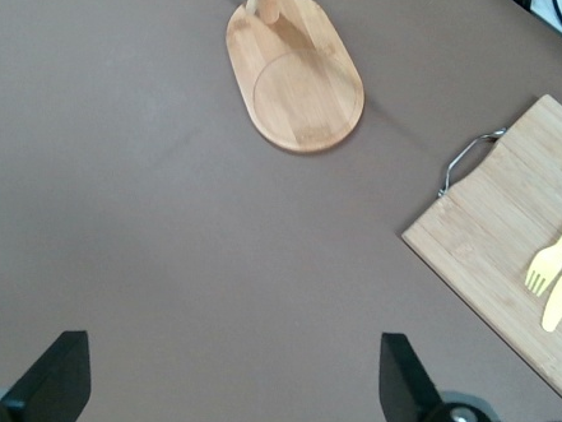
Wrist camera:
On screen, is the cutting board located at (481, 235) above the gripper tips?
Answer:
Yes.
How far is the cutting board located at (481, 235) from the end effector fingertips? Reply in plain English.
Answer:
42.4 cm.
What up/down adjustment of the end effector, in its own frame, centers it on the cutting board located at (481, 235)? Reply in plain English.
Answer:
Move 3.3 cm down.
